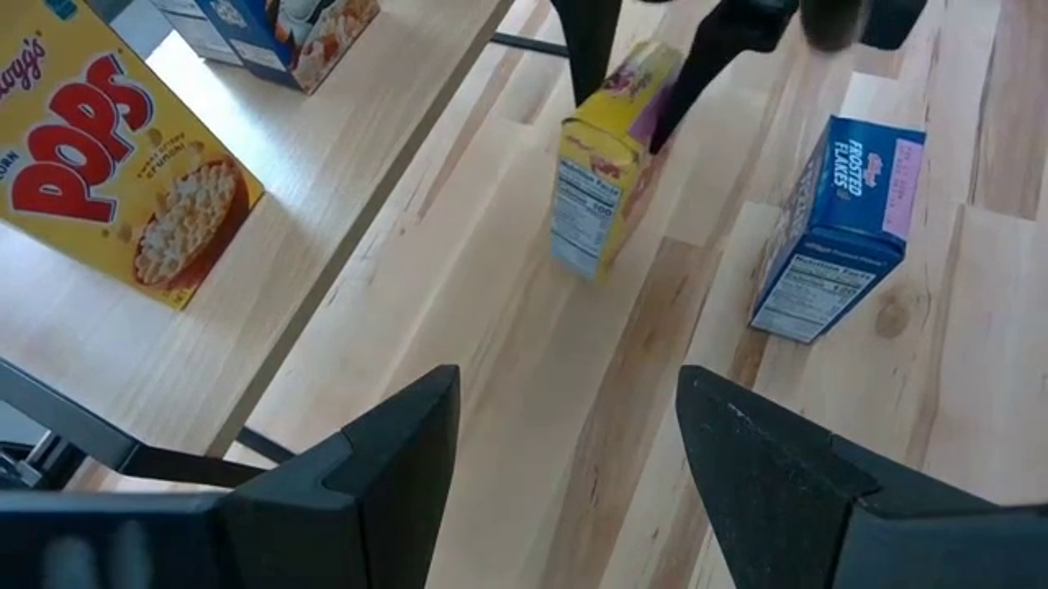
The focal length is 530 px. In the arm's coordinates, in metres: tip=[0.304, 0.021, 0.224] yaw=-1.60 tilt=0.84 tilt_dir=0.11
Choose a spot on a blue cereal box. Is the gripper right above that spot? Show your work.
Blue cereal box: pixel (839, 244)
Where the gripper would land: (607, 512)
Offset right in the image ≈ 0.113 m
Offset up in the image ≈ 0.098 m
Image right, in the arm's axes = (cos(yaw), sin(yaw)) = (cos(-1.60), sin(-1.60)) = (-0.029, -1.000)
Image up, in the arm's axes = (-sin(yaw), cos(yaw)) = (1.000, -0.029)
Move = offset right * image right + offset up * image up = 0.113 * (-0.029, -1.000) + 0.098 * (1.000, -0.029) = (0.095, -0.116) m
Target = tip + move = (0.304, 0.021) + (0.095, -0.116) = (0.399, -0.095) m
Distance to move = sqrt(0.095^2 + (-0.116)^2) = 0.150 m
Lined up (within 0.02 m)? 0.150 >= 0.02, so no
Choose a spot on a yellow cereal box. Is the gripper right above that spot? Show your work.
Yellow cereal box: pixel (128, 190)
Where the gripper would land: (607, 512)
Offset right in the image ≈ -0.169 m
Offset up in the image ≈ 0.096 m
Image right, in the arm's axes = (cos(yaw), sin(yaw)) = (cos(-1.60), sin(-1.60)) = (-0.029, -1.000)
Image up, in the arm's axes = (-sin(yaw), cos(yaw)) = (1.000, -0.029)
Move = offset right * image right + offset up * image up = -0.169 * (-0.029, -1.000) + 0.096 * (1.000, -0.029) = (0.101, 0.166) m
Target = tip + move = (0.304, 0.021) + (0.101, 0.166) = (0.405, 0.187) m
Distance to move = sqrt(0.101^2 + 0.166^2) = 0.194 m
Lined up (within 0.02 m)? 0.194 >= 0.02, so no
